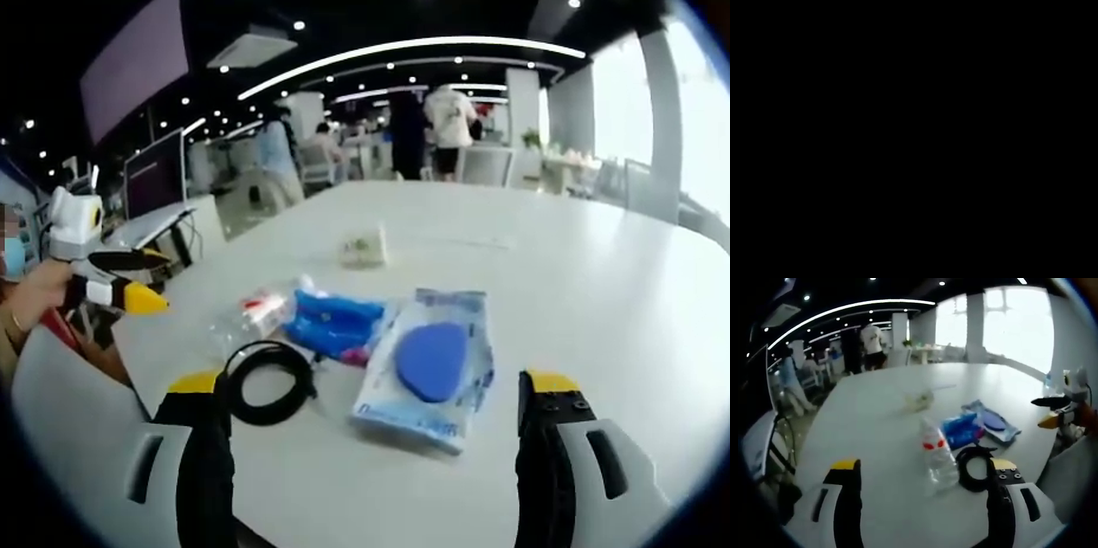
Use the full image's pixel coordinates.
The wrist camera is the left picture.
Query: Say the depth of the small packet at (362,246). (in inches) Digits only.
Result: 16.8
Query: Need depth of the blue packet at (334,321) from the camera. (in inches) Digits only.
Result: 12.3
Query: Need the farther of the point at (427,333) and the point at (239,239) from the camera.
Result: point at (239,239)
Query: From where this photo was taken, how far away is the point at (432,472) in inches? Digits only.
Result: 6.0
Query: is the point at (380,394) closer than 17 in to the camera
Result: Yes
